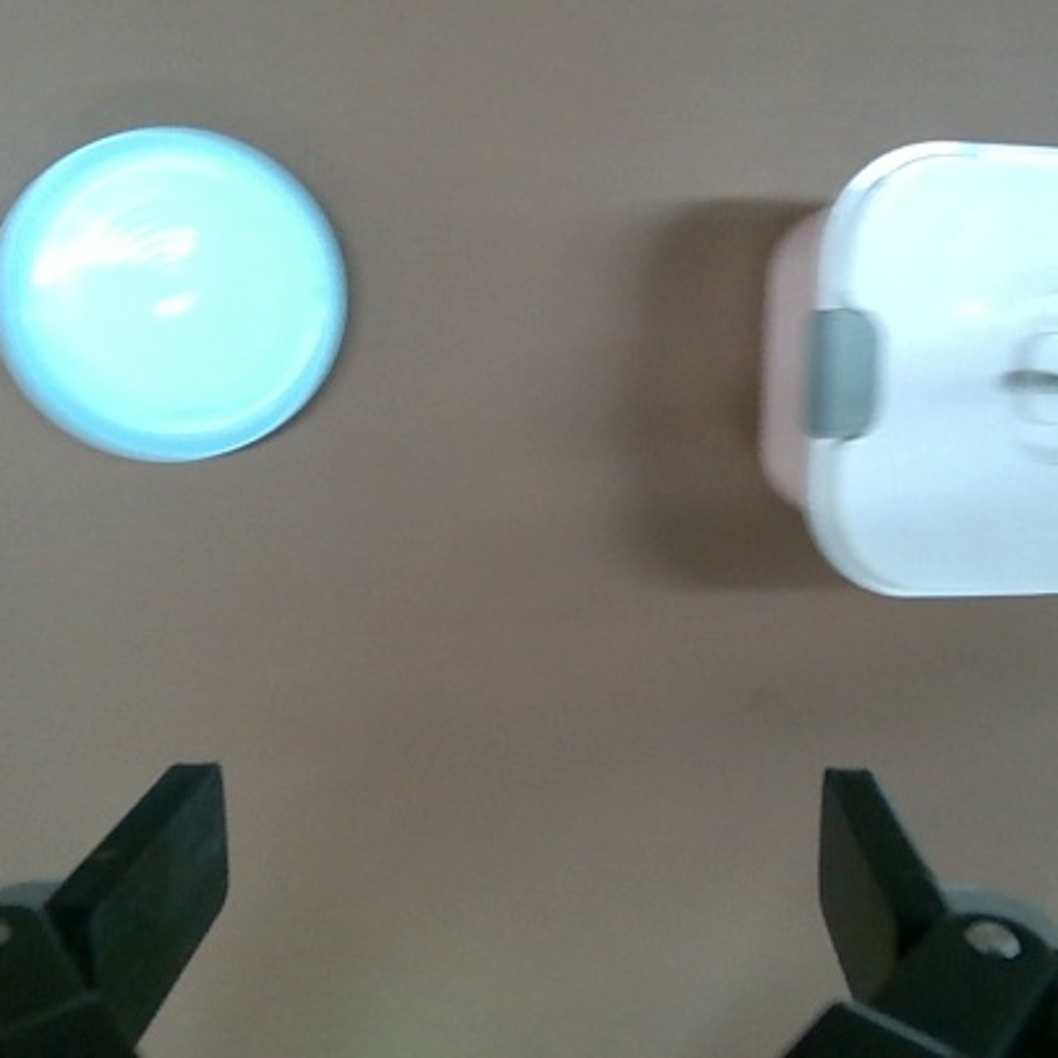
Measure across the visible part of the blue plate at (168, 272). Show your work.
Physical span ≈ 18.7 cm
Edges: (168, 129), (168, 461)
Apparent span = 461 - 129 = 332 px
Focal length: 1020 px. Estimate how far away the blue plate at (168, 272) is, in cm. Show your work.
Distance = focal length × physical span / apparent span = 1020 × 18.7 / 332 = 57.5 cm
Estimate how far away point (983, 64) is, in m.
0.670
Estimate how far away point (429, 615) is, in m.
0.642
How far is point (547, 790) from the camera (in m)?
0.675
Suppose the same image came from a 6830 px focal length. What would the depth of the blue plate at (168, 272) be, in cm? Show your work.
Distance = focal length × physical span / apparent span = 6830 × 18.7 / 332 = 384.7 cm
